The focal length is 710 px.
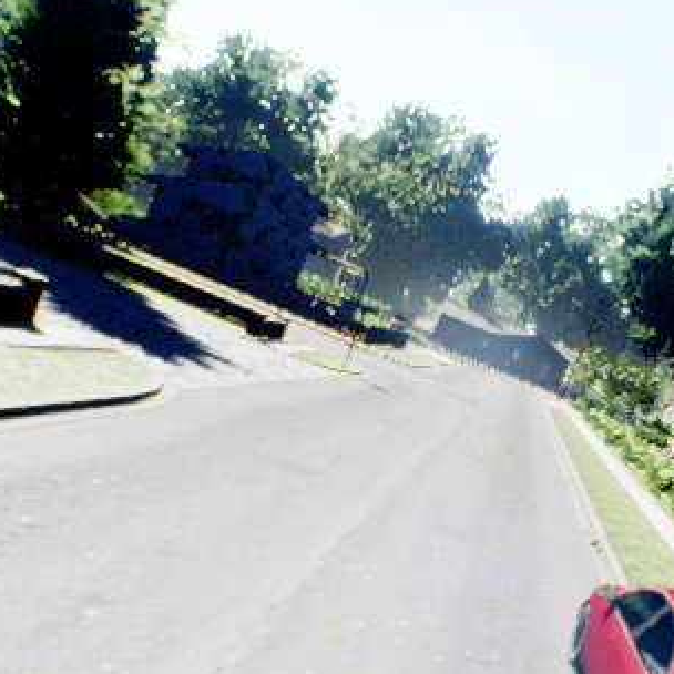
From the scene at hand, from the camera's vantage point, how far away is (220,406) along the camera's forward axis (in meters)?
14.3

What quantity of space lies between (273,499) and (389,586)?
238cm

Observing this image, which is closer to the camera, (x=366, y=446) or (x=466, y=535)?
(x=466, y=535)

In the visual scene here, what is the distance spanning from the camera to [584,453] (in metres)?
30.0

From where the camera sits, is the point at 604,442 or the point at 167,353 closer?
the point at 167,353

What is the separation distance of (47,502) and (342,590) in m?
3.05

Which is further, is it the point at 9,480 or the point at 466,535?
the point at 466,535

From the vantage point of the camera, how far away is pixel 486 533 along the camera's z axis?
38.8 feet

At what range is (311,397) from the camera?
18916 millimetres

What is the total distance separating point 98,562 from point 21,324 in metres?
9.24

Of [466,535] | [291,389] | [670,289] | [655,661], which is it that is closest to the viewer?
[655,661]

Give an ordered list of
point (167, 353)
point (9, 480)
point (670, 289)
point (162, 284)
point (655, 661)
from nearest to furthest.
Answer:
1. point (655, 661)
2. point (9, 480)
3. point (167, 353)
4. point (162, 284)
5. point (670, 289)

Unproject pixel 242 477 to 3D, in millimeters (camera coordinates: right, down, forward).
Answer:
(-1279, 2053, 10405)

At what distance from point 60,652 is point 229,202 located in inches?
1888

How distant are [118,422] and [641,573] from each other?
9517 mm

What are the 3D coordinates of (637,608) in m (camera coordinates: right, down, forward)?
(2.89, 2.63, 6.19)

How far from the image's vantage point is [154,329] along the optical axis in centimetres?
2081

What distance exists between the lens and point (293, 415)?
15.9 m

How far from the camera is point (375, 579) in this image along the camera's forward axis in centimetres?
818

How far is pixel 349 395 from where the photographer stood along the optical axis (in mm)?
21705

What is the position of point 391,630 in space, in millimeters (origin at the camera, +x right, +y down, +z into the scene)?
(547, 3013, 6968)

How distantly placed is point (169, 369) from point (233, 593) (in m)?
9.67

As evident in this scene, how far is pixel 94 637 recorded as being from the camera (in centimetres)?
545
